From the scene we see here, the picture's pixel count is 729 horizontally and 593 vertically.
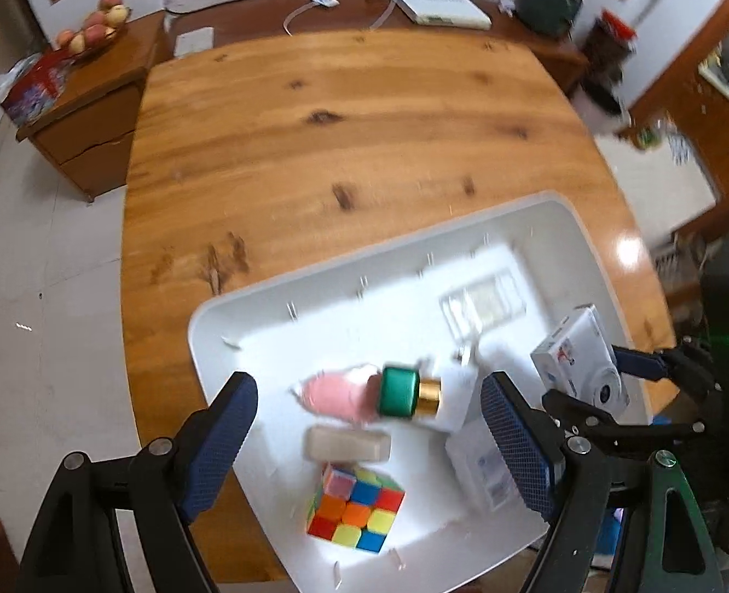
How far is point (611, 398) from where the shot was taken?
16.2cm

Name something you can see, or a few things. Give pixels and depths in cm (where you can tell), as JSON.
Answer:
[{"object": "sideboard", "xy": [91, 102]}, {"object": "puzzle cube", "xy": [357, 507], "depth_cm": 19.5}]

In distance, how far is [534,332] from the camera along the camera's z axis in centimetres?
30.0

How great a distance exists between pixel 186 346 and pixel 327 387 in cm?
12.8

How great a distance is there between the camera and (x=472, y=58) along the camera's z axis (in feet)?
1.346

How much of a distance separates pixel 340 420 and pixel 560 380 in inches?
6.63

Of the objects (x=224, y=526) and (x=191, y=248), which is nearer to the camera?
(x=224, y=526)

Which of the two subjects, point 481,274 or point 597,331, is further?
point 481,274

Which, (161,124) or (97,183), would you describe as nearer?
(161,124)

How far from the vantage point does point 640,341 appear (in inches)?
12.57

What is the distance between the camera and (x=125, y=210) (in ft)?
0.923

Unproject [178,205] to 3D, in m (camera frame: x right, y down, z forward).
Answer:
(-0.185, -0.090, 0.290)

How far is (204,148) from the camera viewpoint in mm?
310

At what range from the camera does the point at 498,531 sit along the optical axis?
20.4 centimetres

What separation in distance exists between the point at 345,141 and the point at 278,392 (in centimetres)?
25.7

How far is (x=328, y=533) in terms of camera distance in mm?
187

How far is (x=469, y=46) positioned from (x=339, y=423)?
56.8 cm

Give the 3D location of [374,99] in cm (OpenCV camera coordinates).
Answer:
(1.2, -23.5, 35.4)
